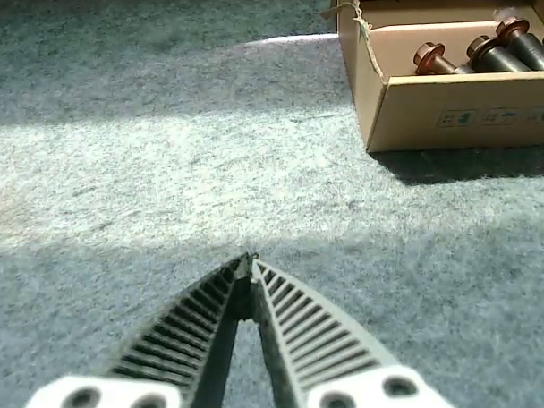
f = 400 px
Distance of the spot at (349, 104) relative to the spot at (106, 181), in millimetres? Answer in JSON.
=> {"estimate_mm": 149}
How far is the spot at (247, 384) from where the picture was taken, in millimetres? Answer in JSON.
=> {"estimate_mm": 165}
How far away from the viewer does the spot at (88, 394) sit, in millimetres? Answer in JSON.
=> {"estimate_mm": 71}
Find the distance between the spot at (475, 352) and the camera. Use millimetres. Answer in JSON.
=> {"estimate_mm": 170}
How far apart, point to point, are the spot at (475, 352) and the spot at (88, 394), in millimetres? Answer in JSON.
=> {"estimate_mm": 156}
Work out how far the spot at (123, 48) is from the spot at (254, 105). Use millimetres. Answer in JSON.
=> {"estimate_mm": 110}
From where this photo was taken, how far away is the spot at (106, 181), in millimetres? Answer in JSON.
=> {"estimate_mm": 223}
How far is the spot at (254, 105) from where the picture was taken, in millimetres? Answer in JSON.
=> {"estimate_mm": 251}
